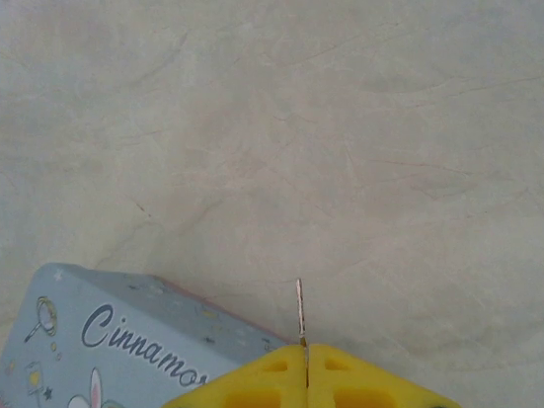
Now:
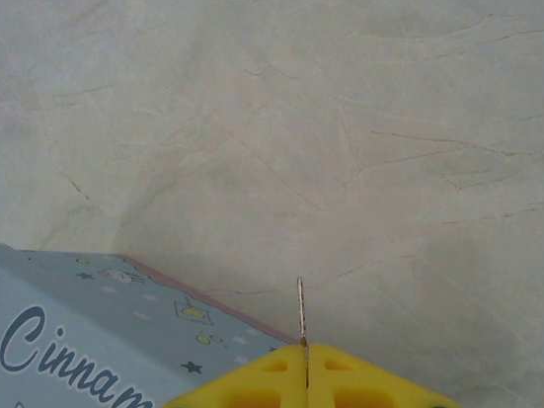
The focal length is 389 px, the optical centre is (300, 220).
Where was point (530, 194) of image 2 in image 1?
[484, 200]
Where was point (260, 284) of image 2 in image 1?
[289, 274]
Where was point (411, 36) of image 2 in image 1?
[396, 91]
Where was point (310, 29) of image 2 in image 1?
[323, 86]
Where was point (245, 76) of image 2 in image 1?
[275, 121]
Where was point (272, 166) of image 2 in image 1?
[297, 187]
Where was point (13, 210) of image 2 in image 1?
[87, 227]
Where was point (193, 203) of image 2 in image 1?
[235, 216]
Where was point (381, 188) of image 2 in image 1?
[378, 200]
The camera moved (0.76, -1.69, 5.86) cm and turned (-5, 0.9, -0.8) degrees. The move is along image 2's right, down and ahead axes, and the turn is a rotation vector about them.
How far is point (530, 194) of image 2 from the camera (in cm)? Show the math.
Same point in image 1: (484, 200)
Lens distortion: small
Corrected for the turn = (484, 200) rotated by (5, -0.9, 0.8) degrees = (479, 169)
Shift in x = 479 - 530 = -51 px
Pixels from centre = 479 - 300 = 179 px
Depth = (focal length * move right - pixels from centre * move ahead) / shift = (389 * 0.76 - 179 * 5.86) / (-51) = (295.64 - 1048.94) / (-51) = -753.3 / (-51) = 14.8 cm
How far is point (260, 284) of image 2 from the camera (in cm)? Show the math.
Same point in image 1: (289, 274)
Lens distortion: small
Corrected for the turn = (289, 274) rotated by (5, -0.9, 0.8) degrees = (282, 240)
Shift in y = 240 - 284 = -44 px
Pixels from centre = 240 - 220 = 20 px
Depth = (focal length * move down - pixels from centre * move ahead) / shift = (389 * (-1.69) - 20 * 5.86) / (-44) = (-657.41 - 117.2) / (-44) = -774.61 / (-44) = 17.6 cm
